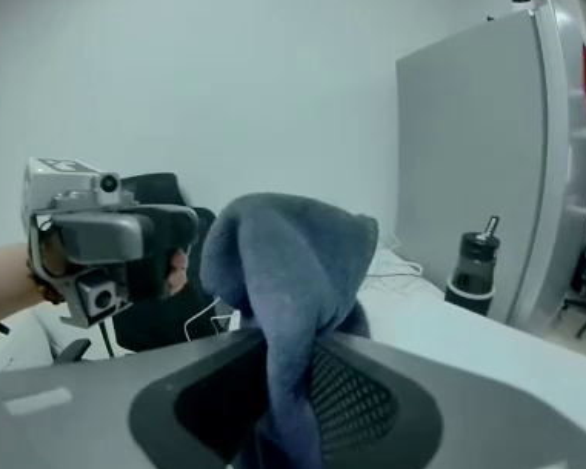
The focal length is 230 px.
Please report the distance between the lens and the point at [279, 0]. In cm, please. Approximately 63.7 cm.
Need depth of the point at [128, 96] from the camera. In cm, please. Roughly 70.6 cm.
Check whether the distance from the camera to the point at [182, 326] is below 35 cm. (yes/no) no
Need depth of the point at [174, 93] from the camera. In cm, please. Somewhere near 72.6 cm.
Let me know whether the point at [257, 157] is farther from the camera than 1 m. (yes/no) no
